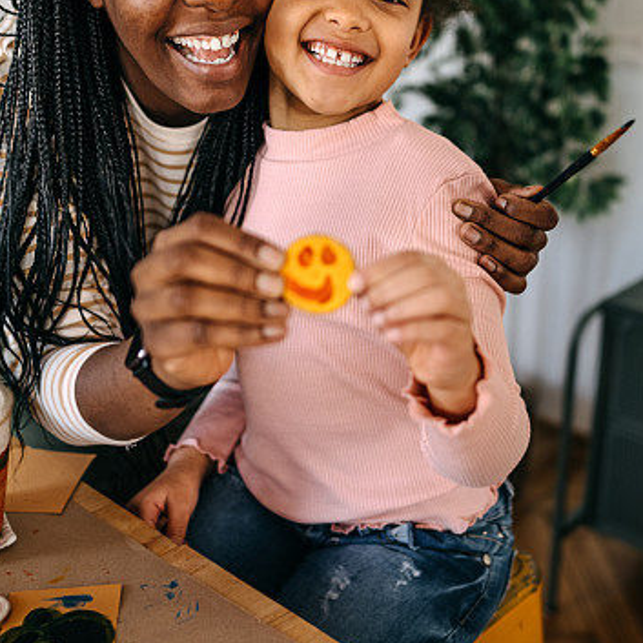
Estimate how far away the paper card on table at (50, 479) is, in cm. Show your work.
Opposite edges: (10, 456), (95, 456)
Actual size ≈ 8.4 cm
Size in pixels = 95 - 10 = 85 px
Focal length ≈ 940 px
Depth = focal length · actual size / size in pixels = 940 · 8.4 / 85 = 92.9 cm
